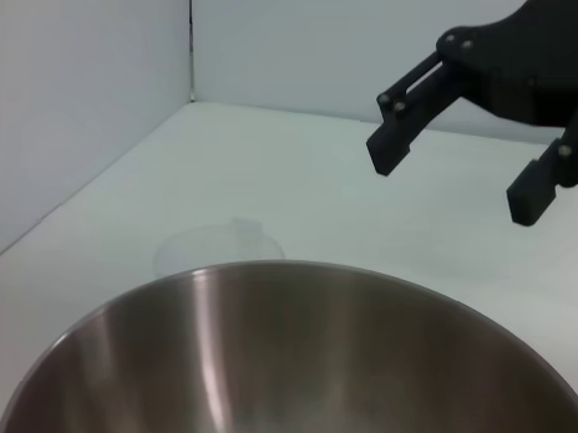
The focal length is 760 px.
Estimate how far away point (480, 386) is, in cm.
34.3
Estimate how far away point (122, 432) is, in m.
0.358
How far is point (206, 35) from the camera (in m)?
0.802
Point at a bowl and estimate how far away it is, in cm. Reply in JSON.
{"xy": [197, 365], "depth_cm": 38.6}
